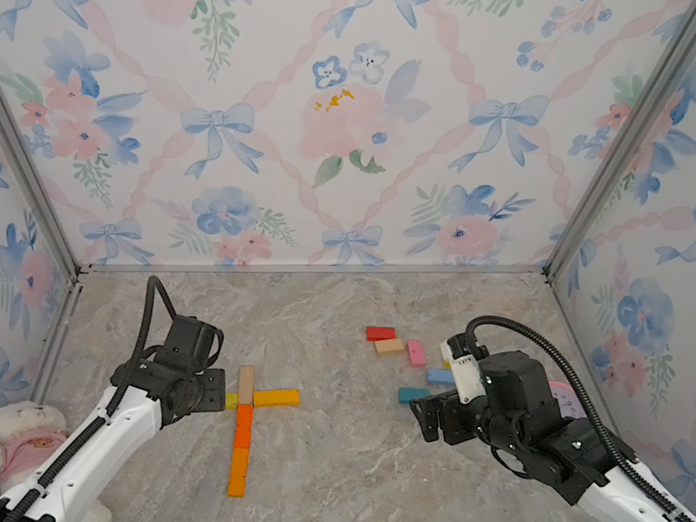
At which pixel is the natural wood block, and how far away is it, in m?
(246, 380), 1.017 m
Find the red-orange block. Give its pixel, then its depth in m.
(243, 424), 0.967 m
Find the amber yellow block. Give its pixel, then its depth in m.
(260, 399), 0.989 m
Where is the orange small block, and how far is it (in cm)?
(238, 478), 89.6 cm
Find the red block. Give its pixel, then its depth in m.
(373, 333), 1.113 m
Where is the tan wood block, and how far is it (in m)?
(384, 346), 1.072 m
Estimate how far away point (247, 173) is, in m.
1.06
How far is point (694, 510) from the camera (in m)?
0.84
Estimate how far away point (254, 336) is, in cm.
110.0
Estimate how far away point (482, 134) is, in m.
1.00
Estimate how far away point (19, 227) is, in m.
1.04
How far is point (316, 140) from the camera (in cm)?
100.7
